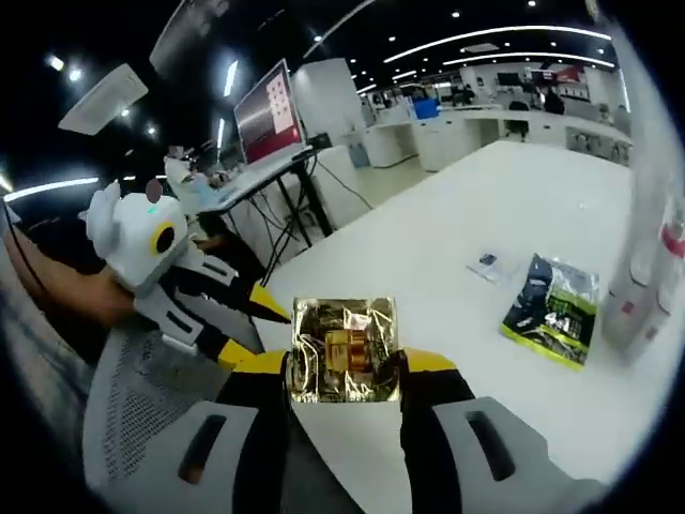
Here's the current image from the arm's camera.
Q: Does the camera see the gold foil sachet @ <345, 350> at a greater distance than the small blue-marked card @ <487, 261>?
A: nope
Q: which is nearer, the spot at <443, 184> or the spot at <393, 116>
A: the spot at <443, 184>
Q: Can you tell me which is farther away, the spot at <310, 348> or the spot at <374, 89>?
A: the spot at <374, 89>
Q: distance camera the spot at <443, 125>
A: 220.3 centimeters
Q: What's the depth to the spot at <278, 367>?
A: 8.8 centimeters
Q: depth from camera for the spot at <252, 319>
A: 34.2 centimeters
